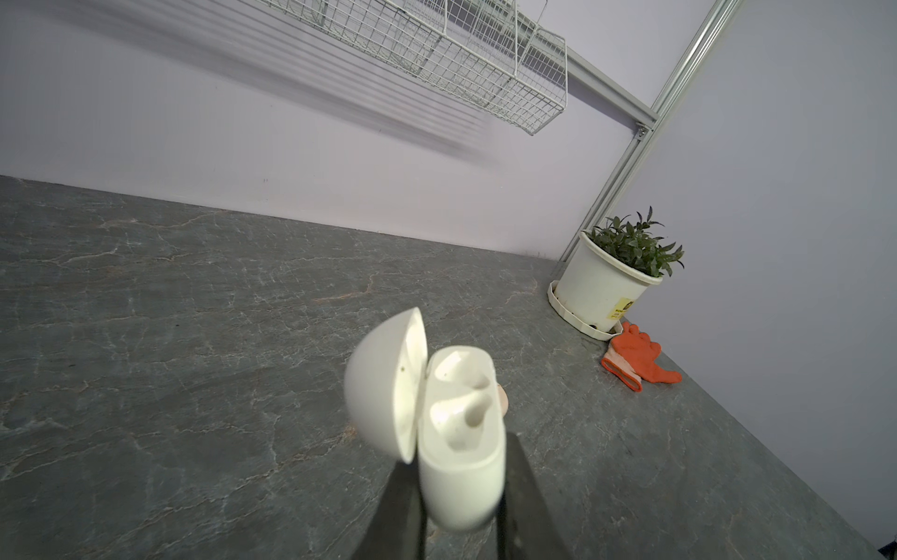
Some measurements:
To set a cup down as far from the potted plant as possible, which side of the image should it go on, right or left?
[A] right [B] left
B

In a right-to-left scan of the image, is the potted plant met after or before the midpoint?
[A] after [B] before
B

